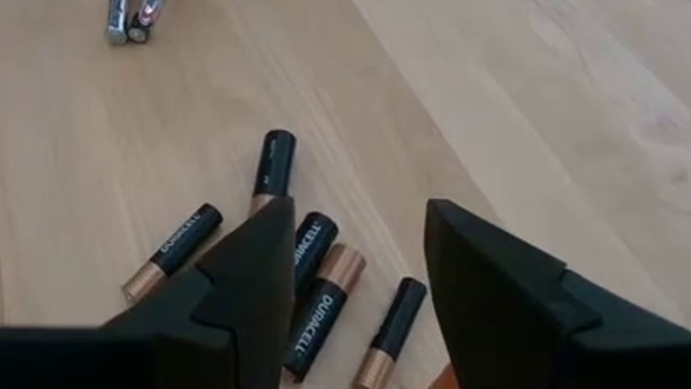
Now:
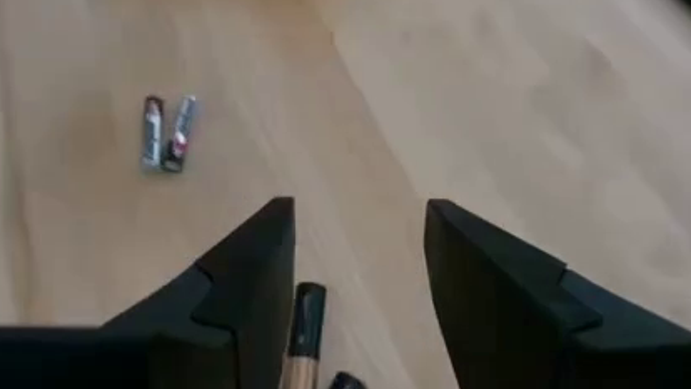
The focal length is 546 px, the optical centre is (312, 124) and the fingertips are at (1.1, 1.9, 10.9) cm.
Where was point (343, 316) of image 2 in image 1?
[316, 169]
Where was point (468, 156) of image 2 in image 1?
[455, 40]
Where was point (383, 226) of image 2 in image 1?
[359, 92]
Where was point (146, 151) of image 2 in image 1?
[111, 20]
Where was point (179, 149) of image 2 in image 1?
[146, 17]
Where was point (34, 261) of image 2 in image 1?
out of view
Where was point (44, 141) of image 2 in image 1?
[10, 18]
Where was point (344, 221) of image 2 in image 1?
[318, 86]
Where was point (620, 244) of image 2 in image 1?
[616, 117]
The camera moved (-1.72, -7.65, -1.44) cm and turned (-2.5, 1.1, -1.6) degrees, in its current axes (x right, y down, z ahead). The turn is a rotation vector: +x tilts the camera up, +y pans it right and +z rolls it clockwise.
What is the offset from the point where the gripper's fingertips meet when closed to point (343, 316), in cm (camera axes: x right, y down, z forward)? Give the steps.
In image 1: (316, 169)
Lens distortion: small
Without the rotation = (316, 169) rotated by (2.5, -1.1, 1.6) degrees = (305, 145)
Disparity in y = 145 - 316 = -171 px
Pixels from centre = 145 - 124 = 21 px
Depth = (focal length * move down - pixels from centre * move ahead) / disparity = (546 * (-7.65) - 21 * (-1.44)) / (-171) = (-4176.9 - (-30.24)) / (-171) = -4146.66 / (-171) = 24.2 cm
Right of the camera = (x - centre x) * depth / focal length = (343 - 312) * 24.2 / 546 = 1.4 cm
Down from the camera = (y - centre y) * depth / focal length = (316 - 124) * 24.2 / 546 = 8.5 cm
Offset = (right, down, depth) - fingertips = (1.4, 8.5, 24.2) - (1.1, 1.9, 10.9) = (0.3, 6.6, 13.3) cm
Would closing now pinch that exact spot? no
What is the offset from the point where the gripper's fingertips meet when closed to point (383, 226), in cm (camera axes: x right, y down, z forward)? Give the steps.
In image 1: (359, 92)
Lens distortion: small
Without the rotation = (359, 92) rotated by (2.5, -1.1, 1.6) degrees = (350, 69)
Disparity in y = 69 - 226 = -157 px
Pixels from centre = 69 - 124 = -55 px
Depth = (focal length * move down - pixels from centre * move ahead) / disparity = (546 * (-7.65) - (-55) * (-1.44)) / (-157) = (-4176.9 - 79.2) / (-157) = -4256.1 / (-157) = 27.1 cm
Right of the camera = (x - centre x) * depth / focal length = (383 - 312) * 27.1 / 546 = 3.5 cm
Down from the camera = (y - centre y) * depth / focal length = (226 - 124) * 27.1 / 546 = 5.1 cm
Offset = (right, down, depth) - fingertips = (3.5, 5.1, 27.1) - (1.1, 1.9, 10.9) = (2.4, 3.2, 16.2) cm
Would closing now pinch that exact spot? no
